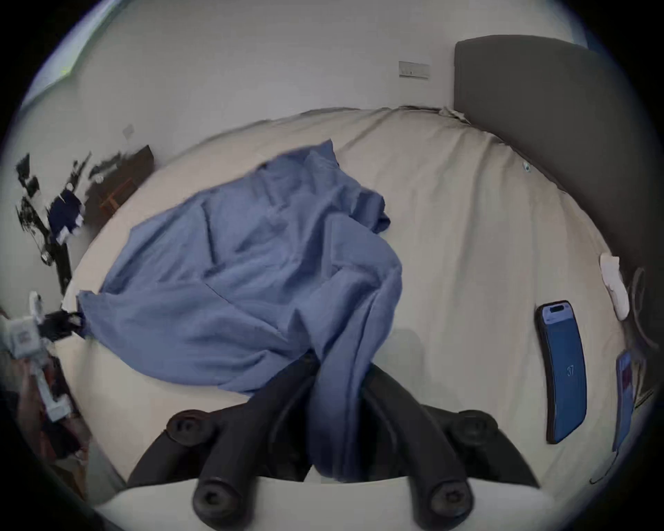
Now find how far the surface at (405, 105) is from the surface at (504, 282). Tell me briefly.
Looks like 1.214 m.

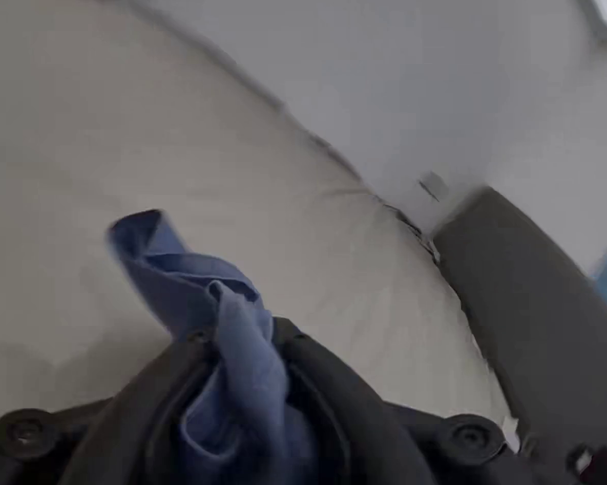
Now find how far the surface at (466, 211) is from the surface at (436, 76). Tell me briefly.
Looks like 0.750 m.

